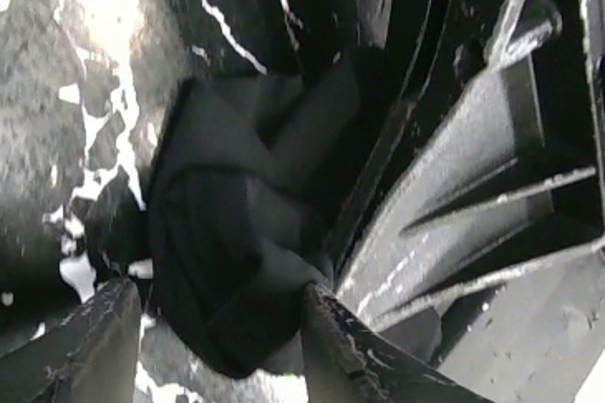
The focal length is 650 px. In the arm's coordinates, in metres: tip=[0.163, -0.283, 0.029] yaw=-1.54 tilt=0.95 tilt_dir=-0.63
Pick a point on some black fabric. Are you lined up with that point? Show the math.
Black fabric: pixel (237, 203)
Spot straight below the gripper: (202, 294)
Gap right in the picture: about 0.010 m
Gap up in the picture: about 0.022 m
Picture right, in the arm's axes = (cos(yaw), sin(yaw)) = (cos(-1.54), sin(-1.54)) = (0.031, -1.000)
Picture up, in the arm's axes = (-sin(yaw), cos(yaw)) = (1.000, 0.031)
Move = gap right * picture right + gap up * picture up = 0.010 * (0.031, -1.000) + 0.022 * (1.000, 0.031) = (0.022, -0.009) m
New position = tip + move = (0.163, -0.283) + (0.022, -0.009) = (0.185, -0.292) m
Distance to move = sqrt(0.022^2 + (-0.009)^2) = 0.024 m
Lined up (within 0.02 m)? 0.024 >= 0.02, so no
